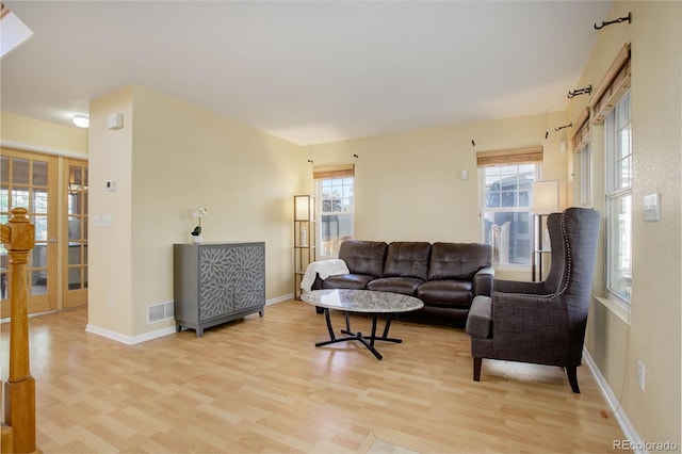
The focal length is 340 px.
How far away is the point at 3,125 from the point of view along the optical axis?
4.08m

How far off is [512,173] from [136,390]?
460 centimetres

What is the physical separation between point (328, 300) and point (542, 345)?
1686 millimetres

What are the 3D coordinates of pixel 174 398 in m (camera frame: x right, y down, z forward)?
(-1.10, 1.12, 2.26)

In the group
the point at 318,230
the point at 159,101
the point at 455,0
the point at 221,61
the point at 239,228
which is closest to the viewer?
the point at 455,0

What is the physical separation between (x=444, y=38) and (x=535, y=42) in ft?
2.33

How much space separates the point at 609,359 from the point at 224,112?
14.4ft

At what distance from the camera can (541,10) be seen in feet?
7.39

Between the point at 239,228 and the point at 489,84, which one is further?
the point at 239,228

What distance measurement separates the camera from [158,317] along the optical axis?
3604 millimetres

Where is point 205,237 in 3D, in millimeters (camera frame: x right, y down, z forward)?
(-1629, 121, 4121)

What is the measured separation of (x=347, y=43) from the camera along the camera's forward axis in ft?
8.63

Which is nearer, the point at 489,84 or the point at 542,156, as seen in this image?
the point at 489,84

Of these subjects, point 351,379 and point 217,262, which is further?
point 217,262

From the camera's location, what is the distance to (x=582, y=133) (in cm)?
308

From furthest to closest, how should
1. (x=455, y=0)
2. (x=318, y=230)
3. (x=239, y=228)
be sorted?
(x=318, y=230), (x=239, y=228), (x=455, y=0)

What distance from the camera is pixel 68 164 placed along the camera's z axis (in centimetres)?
476

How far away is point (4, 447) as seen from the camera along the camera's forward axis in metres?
1.36

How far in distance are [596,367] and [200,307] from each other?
3.53 metres

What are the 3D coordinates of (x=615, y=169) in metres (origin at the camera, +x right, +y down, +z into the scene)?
(2.01, -0.42, 2.52)

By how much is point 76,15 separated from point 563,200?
4.80 m

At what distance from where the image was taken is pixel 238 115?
4.32 meters

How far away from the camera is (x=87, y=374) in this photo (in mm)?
2639
